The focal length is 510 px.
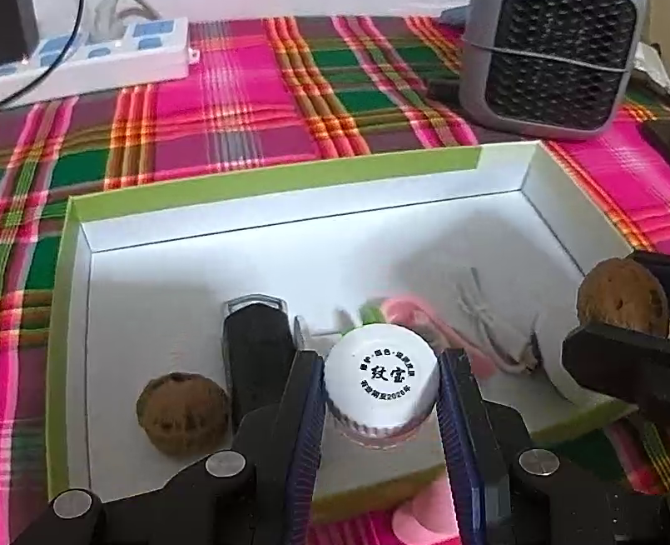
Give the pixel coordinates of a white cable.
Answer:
[493,326]

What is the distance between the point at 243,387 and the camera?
0.170 meters

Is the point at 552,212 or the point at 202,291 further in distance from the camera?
the point at 552,212

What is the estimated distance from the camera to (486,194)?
274 mm

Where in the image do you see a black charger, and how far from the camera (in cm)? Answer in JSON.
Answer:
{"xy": [5, 21], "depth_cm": 30.1}

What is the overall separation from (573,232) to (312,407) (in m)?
0.196

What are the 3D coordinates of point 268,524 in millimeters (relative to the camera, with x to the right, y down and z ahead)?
(-11, 39, 73)

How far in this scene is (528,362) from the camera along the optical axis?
0.192 meters

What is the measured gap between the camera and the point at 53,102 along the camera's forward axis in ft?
1.110

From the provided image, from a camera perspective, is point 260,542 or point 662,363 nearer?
point 260,542

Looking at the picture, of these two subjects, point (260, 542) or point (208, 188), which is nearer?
point (260, 542)

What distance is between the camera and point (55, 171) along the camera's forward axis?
27.8cm

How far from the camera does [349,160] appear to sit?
234 mm

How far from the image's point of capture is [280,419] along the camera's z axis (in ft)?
0.316

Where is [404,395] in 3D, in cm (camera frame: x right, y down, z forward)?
(1.5, 2.7, 11.1)

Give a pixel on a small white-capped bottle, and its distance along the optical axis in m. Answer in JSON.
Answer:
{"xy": [379, 376], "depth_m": 0.114}

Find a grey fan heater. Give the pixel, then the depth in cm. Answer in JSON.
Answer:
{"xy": [553, 43], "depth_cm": 27.6}

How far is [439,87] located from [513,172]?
125 millimetres

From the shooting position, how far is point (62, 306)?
0.177 m

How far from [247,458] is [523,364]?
0.144 m

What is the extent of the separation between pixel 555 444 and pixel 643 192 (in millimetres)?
214
